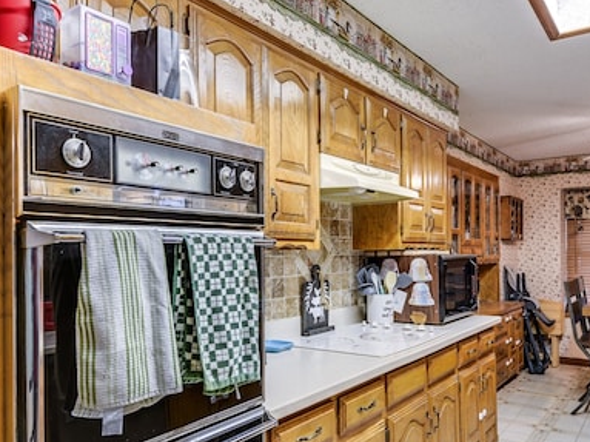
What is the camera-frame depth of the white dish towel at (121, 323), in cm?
92.1
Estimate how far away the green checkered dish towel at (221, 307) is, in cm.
110.7
